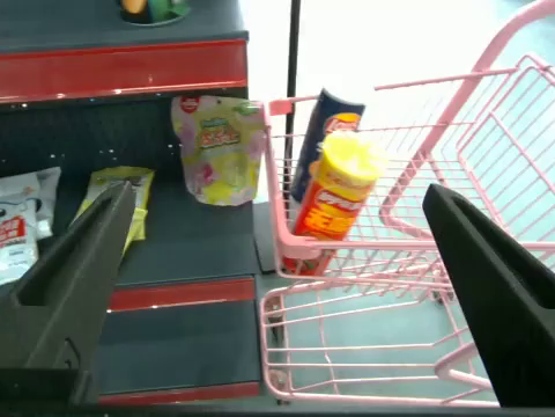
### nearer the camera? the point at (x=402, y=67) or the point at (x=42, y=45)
The point at (x=42, y=45)

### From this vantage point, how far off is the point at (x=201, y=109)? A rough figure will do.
67 centimetres

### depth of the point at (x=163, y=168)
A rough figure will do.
81 centimetres

